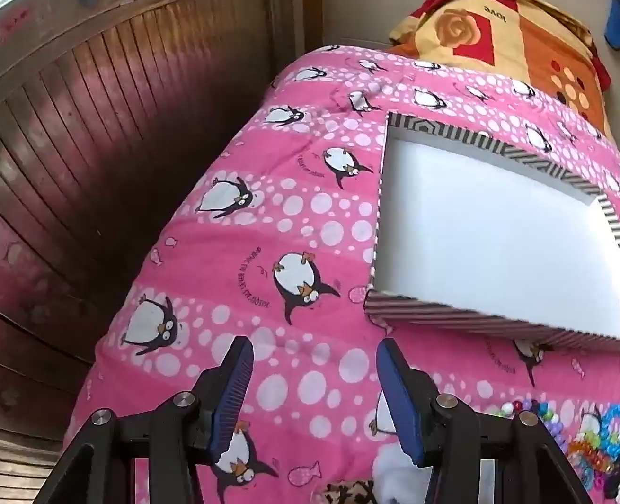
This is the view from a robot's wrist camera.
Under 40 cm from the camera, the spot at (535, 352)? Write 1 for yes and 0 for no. 1
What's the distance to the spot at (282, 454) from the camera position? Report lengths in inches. Maybe 5.7 in.
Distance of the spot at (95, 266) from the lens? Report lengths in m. I'd estimate 0.287 m.
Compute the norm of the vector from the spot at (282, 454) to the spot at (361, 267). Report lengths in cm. Approximately 14.4 cm.
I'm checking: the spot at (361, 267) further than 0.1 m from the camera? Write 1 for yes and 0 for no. 1
